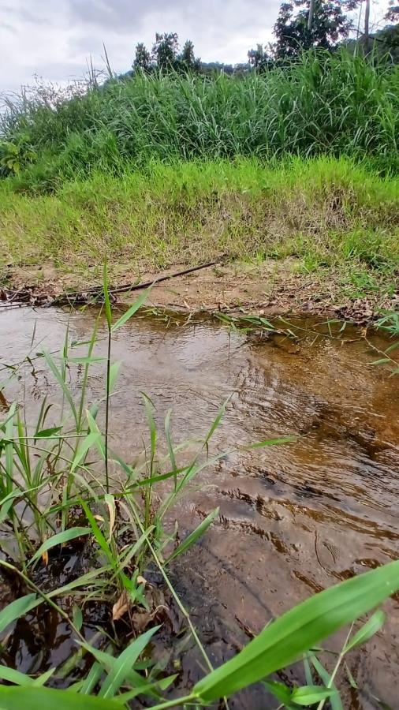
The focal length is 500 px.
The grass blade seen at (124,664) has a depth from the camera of 0.509 metres.
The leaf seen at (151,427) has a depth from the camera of 0.748 metres.
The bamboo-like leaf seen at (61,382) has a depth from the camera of 0.831 metres.
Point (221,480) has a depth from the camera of 0.878 metres.
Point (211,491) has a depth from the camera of 0.848 metres.
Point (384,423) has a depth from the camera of 1.037 metres.
